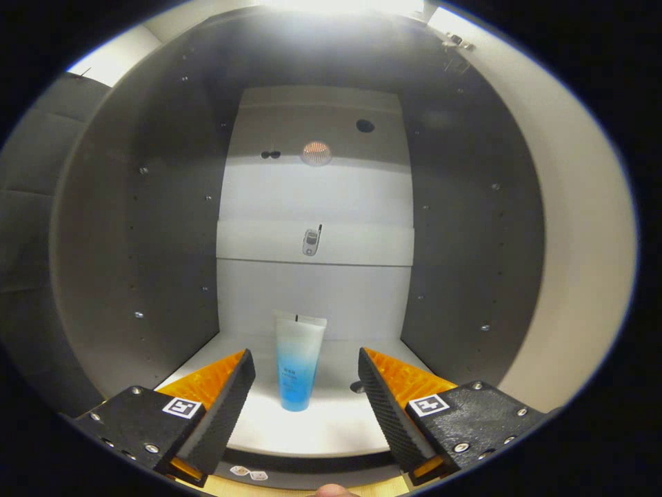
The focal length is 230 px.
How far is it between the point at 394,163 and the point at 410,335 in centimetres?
34.8

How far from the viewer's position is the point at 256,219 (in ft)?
1.155

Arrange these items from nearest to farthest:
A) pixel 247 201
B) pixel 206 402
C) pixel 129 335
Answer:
pixel 206 402 → pixel 129 335 → pixel 247 201

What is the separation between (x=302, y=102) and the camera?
36.9 cm

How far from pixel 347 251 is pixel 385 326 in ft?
0.559

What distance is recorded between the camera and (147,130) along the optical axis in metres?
0.138

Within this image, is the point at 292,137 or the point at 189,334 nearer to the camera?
the point at 189,334

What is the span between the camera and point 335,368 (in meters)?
0.283

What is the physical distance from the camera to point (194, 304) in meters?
0.271

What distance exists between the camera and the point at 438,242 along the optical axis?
0.966 ft

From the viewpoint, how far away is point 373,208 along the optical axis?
0.369 metres

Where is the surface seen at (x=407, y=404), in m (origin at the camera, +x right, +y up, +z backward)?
(0.034, -0.072, -0.067)

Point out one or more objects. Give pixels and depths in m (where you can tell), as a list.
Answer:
- white back panel (314, 275): 0.359 m
- mobile phone (312, 241): 0.358 m
- round light (316, 153): 0.368 m
- white bottom shelf (318, 427)
- blue-and-white tube (298, 362): 0.167 m
- cabinet door (580, 228)

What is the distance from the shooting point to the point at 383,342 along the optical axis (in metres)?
0.368

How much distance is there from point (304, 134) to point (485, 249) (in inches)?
14.17

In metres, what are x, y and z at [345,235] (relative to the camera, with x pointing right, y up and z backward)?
(0.023, 0.025, -0.363)

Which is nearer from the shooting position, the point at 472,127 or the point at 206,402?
the point at 206,402

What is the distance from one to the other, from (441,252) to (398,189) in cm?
15.6
